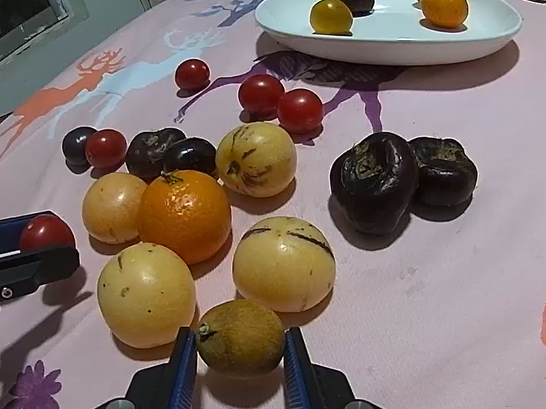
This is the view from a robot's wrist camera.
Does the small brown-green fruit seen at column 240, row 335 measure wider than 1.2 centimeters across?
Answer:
Yep
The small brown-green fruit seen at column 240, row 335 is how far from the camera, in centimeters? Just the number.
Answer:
11.1
